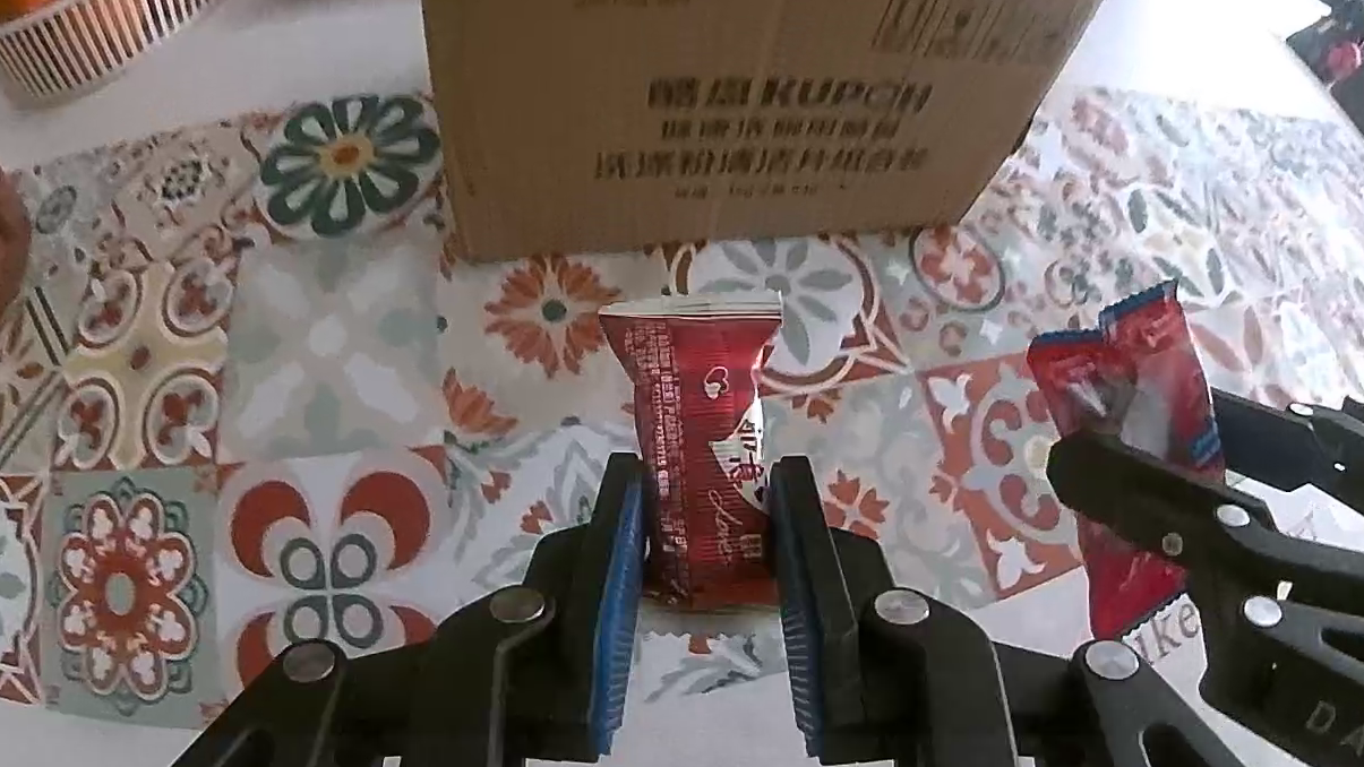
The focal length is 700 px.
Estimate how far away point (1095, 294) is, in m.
0.323
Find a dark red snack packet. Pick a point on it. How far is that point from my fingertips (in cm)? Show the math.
Where the fingertips would meet: at (706, 482), depth ≈ 13.1 cm
Dark red snack packet: at (700, 439), depth ≈ 11.4 cm
Forward = object depth - fingertip depth = 11.4 - 13.1 = -1.7 cm
Right of the fingertips ≈ -0.1 cm
Down from the fingertips ≈ -1.2 cm
Distance = √(forward² + right² + down²) = √((-1.7)² + (-0.1)² + (-1.2)²) = 2.1 cm
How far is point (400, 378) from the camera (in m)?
0.242
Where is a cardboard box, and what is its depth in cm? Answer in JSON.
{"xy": [751, 39], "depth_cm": 20.2}
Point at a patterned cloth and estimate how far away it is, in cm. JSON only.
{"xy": [152, 439], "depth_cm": 20.5}
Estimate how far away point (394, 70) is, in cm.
33.3
